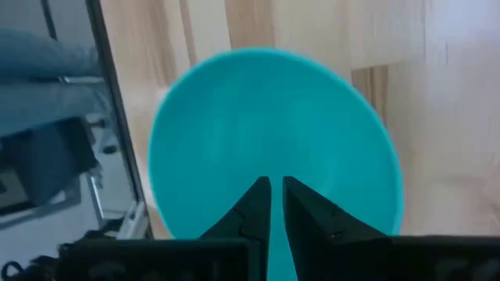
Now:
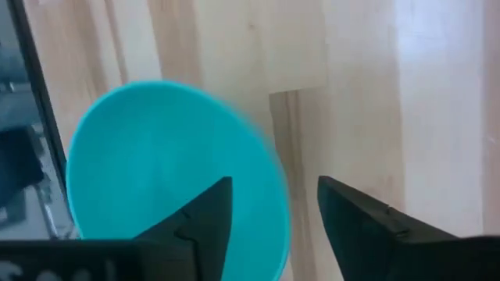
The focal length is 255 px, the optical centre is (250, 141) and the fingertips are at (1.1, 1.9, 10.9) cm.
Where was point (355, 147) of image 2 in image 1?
[454, 131]
